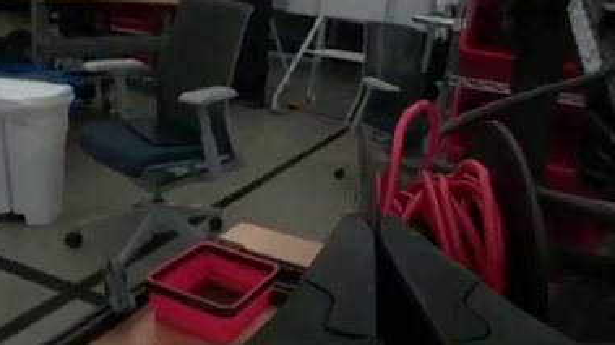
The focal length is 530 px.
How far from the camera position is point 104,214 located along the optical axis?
100.37 inches

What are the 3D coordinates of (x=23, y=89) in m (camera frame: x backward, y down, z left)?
(-2.290, -0.358, 1.218)

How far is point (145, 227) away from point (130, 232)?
0.232m

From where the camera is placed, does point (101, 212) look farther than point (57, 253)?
Yes

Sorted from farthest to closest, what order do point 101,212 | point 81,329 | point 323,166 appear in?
point 323,166
point 101,212
point 81,329

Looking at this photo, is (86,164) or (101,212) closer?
(101,212)

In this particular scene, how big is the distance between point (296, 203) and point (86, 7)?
222.2 centimetres

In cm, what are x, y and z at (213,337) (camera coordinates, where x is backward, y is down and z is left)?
(-55.3, 17.0, 9.6)

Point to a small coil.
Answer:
(448, 204)

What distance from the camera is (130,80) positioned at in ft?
7.755

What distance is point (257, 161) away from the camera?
348.0 centimetres

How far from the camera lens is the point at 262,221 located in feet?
8.658

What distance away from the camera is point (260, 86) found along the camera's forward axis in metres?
4.653

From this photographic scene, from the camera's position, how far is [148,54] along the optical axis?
129.15 inches

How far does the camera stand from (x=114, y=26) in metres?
3.915

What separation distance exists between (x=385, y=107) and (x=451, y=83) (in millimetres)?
1248

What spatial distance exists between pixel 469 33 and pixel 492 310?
1769 millimetres

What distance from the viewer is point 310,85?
509.1 centimetres
